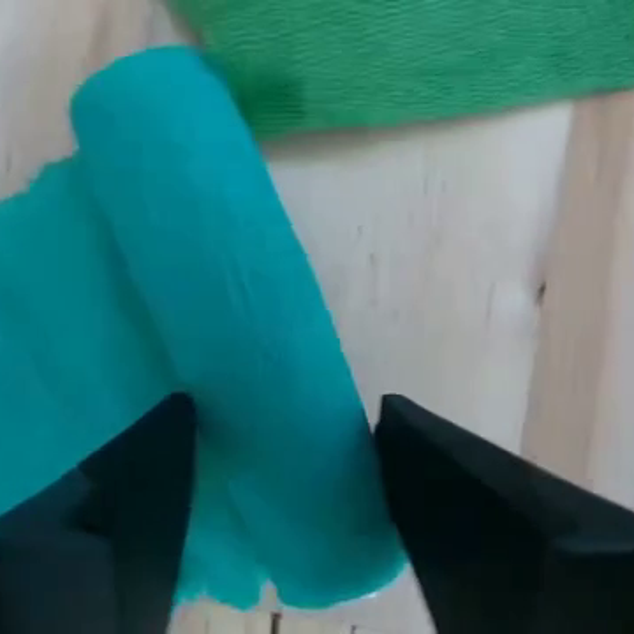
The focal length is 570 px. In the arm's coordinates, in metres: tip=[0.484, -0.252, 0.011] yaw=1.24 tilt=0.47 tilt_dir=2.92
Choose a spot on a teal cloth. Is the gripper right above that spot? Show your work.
Teal cloth: at (124, 291)
Going straight down, the gripper lands at: (293, 415)
Error right in the image ≈ -0.033 m
Error up in the image ≈ 0.023 m
Image right, in the arm's axes = (cos(yaw), sin(yaw)) = (cos(1.24), sin(1.24)) = (0.325, 0.946)
Image up, in the arm's axes = (-sin(yaw), cos(yaw)) = (-0.946, 0.325)
Move = error right × image right + error up × image up = -0.033 × (0.325, 0.946) + 0.023 × (-0.946, 0.325) = (-0.032, -0.024) m
Goal = tip + move = (0.484, -0.252) + (-0.032, -0.024) = (0.452, -0.276) m
Length of the move = √((-0.032)² + (-0.024)²) = 0.040 m
Lined up (within 0.02 m)? 0.040 ≥ 0.02, so no
